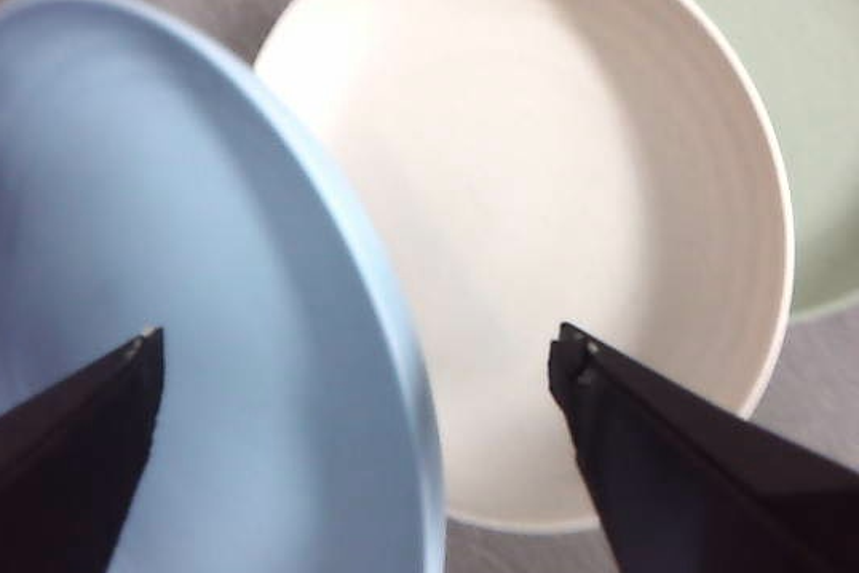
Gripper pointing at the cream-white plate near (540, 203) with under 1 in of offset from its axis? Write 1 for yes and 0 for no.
0
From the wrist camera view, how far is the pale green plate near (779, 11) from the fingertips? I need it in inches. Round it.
12 in
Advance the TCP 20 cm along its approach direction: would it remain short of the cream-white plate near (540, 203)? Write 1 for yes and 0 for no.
0
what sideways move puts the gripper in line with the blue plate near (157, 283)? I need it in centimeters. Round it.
left by 5 cm
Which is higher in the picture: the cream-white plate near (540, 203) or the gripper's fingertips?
the cream-white plate near (540, 203)
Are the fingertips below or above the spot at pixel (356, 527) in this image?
above
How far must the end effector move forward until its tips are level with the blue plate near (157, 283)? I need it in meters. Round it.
0.06 m
